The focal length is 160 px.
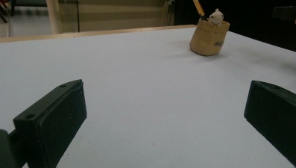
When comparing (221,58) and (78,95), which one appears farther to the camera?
(221,58)

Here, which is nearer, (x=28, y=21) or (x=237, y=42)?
(x=237, y=42)

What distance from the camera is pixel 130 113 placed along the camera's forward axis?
20.5 centimetres

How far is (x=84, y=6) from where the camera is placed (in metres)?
1.44

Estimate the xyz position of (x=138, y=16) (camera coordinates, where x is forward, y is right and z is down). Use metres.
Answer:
(1.795, -0.108, -0.746)

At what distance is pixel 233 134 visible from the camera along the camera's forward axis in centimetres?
19.7

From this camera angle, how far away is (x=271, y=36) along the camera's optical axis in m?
0.93

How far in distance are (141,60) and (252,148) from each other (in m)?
0.24

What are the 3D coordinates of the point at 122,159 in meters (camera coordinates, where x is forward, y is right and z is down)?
(0.153, -0.024, 0.071)

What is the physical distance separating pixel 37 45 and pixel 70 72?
13.6cm

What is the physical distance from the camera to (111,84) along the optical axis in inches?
9.97

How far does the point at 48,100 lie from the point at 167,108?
170 mm

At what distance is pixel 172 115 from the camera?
0.21 meters

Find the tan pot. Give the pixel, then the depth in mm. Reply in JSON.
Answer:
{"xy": [209, 37], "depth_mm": 377}

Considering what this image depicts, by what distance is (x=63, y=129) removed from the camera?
6.9 centimetres

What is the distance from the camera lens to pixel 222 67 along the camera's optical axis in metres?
0.36

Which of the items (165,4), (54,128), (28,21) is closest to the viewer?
(54,128)

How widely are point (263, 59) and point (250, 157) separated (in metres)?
0.36
